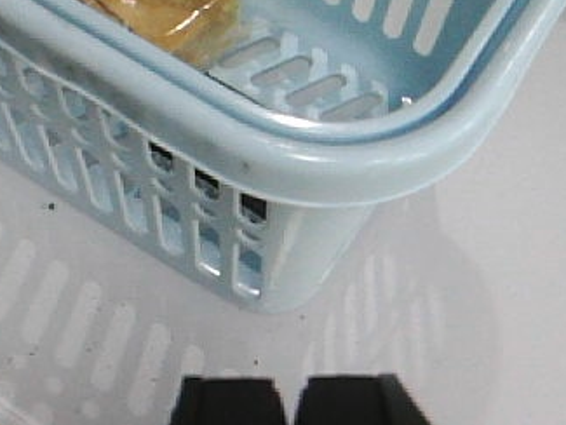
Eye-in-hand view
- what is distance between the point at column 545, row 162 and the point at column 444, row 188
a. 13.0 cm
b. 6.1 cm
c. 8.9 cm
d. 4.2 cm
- b
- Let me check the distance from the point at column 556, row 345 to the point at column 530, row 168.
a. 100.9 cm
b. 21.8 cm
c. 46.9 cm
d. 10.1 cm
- d
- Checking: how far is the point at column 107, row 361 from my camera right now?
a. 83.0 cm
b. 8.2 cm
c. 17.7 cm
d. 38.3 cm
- d
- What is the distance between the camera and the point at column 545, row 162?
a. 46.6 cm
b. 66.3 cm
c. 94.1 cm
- a
